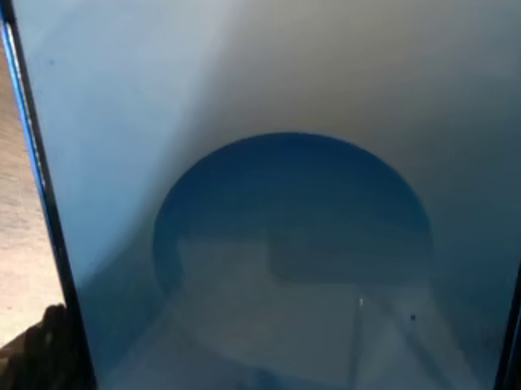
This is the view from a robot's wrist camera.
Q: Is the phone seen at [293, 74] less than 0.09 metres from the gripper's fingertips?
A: yes
